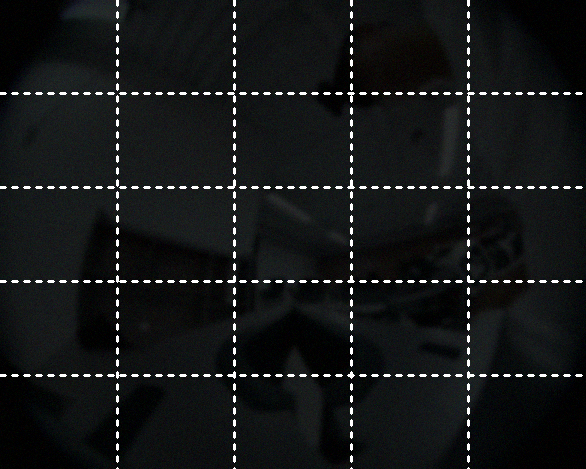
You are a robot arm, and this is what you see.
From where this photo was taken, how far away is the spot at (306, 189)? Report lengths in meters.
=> roughly 2.73 meters
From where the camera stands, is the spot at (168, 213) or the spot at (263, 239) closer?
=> the spot at (168, 213)
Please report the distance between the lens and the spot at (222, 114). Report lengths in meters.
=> roughly 1.10 meters
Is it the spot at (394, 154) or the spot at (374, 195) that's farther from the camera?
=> the spot at (374, 195)
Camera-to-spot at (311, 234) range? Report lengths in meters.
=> roughly 4.93 meters
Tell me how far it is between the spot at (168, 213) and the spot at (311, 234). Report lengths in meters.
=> roughly 4.52 meters
